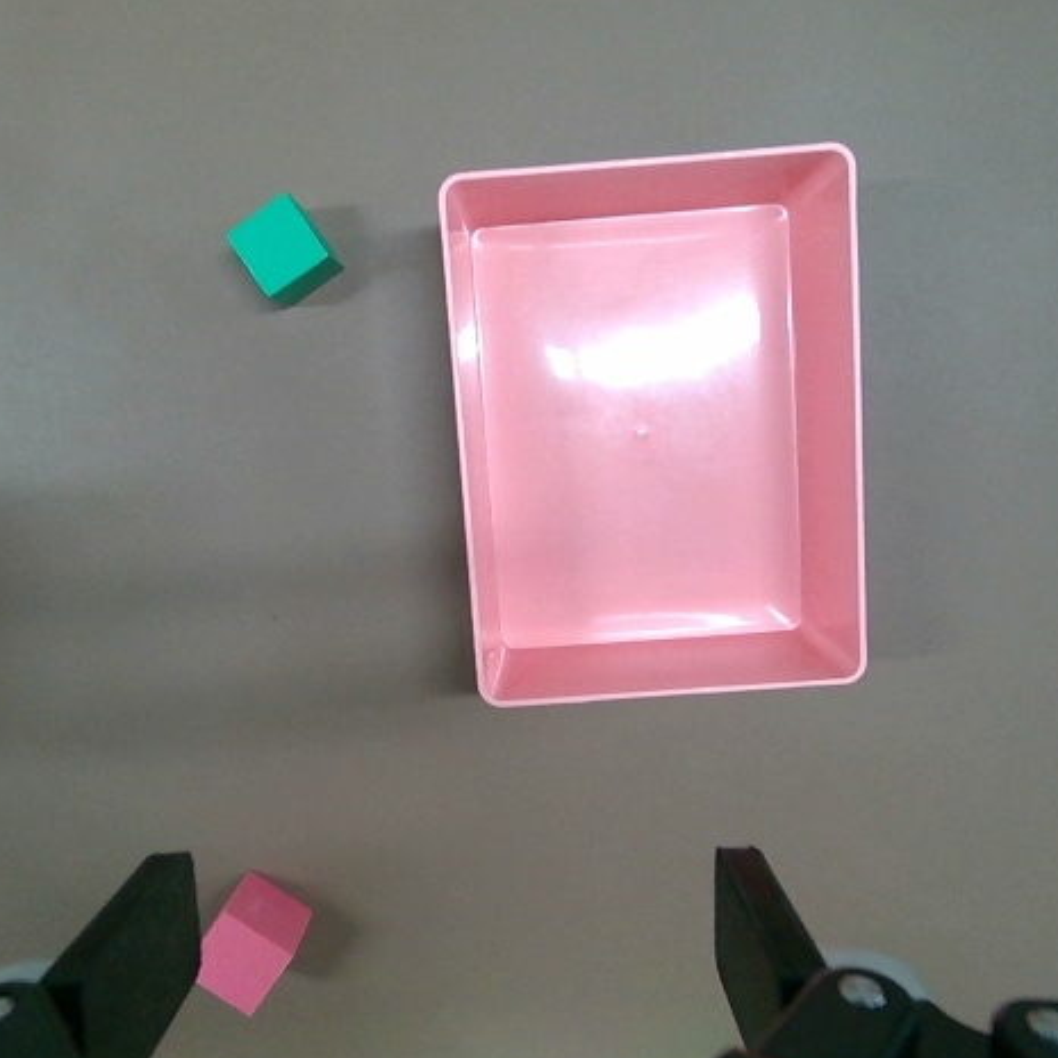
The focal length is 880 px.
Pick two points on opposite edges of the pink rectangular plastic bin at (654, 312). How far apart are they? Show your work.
Actual size ~ 32.6 cm
Opposite edges: (645, 159), (682, 692)
Apparent size = sqrt((682 - 645)**2 + (692 - 159)**2) = 534 px
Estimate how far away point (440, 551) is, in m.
0.637
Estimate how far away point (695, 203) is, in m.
0.586
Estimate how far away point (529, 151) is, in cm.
59.5
